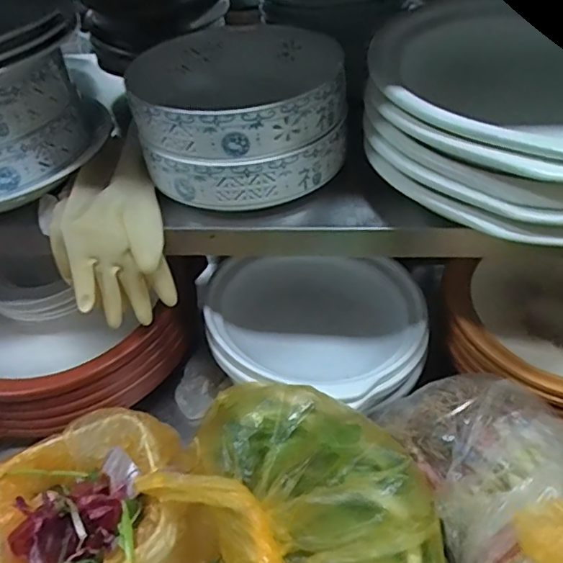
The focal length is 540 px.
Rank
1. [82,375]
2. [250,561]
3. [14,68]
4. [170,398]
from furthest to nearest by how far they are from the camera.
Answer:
[170,398]
[82,375]
[14,68]
[250,561]

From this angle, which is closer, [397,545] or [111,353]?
[397,545]

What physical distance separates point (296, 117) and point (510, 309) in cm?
44.8

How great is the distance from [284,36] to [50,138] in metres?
0.326

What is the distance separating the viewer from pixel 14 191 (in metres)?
0.631

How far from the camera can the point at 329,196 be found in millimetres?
662

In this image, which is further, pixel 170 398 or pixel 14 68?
pixel 170 398

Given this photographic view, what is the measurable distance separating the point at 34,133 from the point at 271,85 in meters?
0.316

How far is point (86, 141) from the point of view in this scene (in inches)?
27.41

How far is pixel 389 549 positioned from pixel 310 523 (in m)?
0.077

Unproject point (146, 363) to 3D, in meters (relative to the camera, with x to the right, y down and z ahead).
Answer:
(-0.186, 0.113, 0.748)

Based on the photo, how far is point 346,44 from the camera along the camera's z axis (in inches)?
25.89

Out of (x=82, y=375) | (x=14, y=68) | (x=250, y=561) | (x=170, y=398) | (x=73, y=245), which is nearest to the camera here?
(x=250, y=561)

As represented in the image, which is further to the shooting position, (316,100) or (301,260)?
(301,260)

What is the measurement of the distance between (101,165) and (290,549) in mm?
483

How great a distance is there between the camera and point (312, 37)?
0.714 meters

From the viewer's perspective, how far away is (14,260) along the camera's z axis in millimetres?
757

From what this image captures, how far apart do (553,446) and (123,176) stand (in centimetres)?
57.3

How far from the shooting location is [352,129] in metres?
0.685

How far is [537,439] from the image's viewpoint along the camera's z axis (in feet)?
1.861

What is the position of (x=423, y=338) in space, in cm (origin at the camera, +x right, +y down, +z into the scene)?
(19.0, 7.6, 72.7)

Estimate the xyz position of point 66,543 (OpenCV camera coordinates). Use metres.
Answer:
(-0.209, 0.255, 0.528)

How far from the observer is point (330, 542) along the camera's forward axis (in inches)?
20.23
